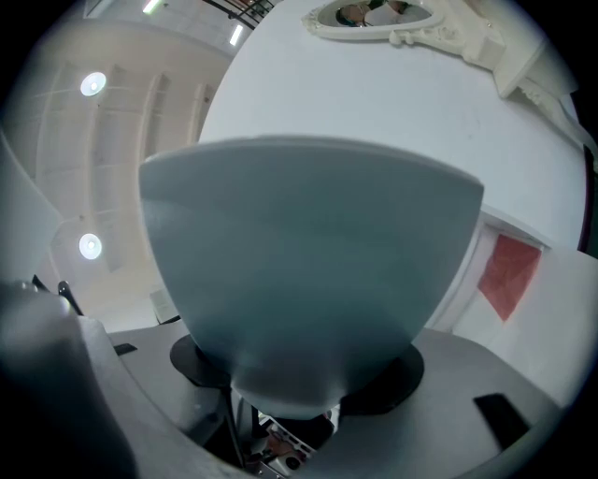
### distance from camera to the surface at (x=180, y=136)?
3065 millimeters

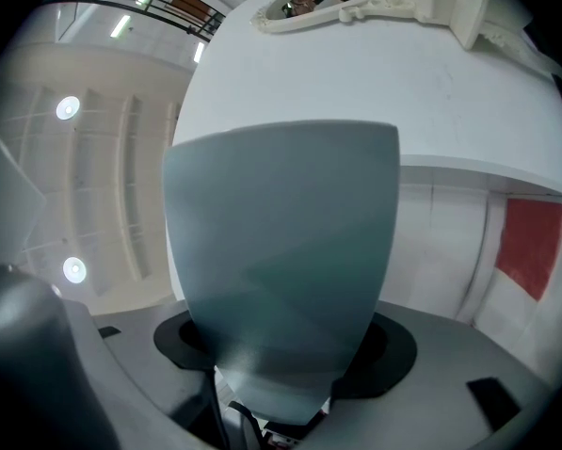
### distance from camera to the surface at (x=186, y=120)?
900 millimeters

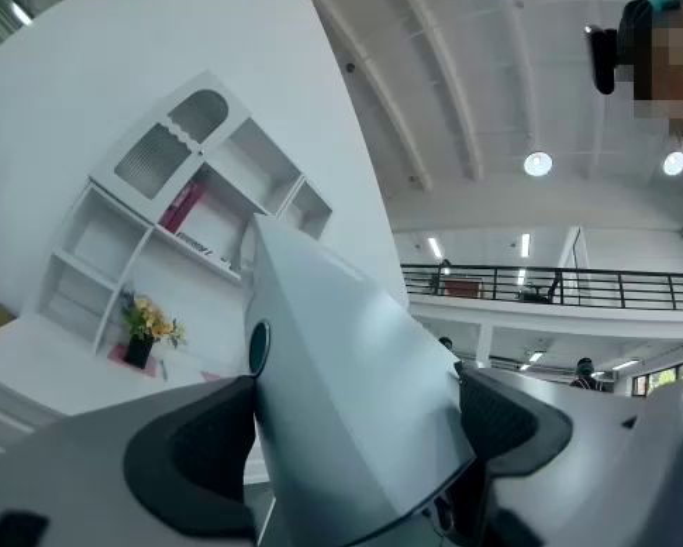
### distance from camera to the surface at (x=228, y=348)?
1112 millimeters

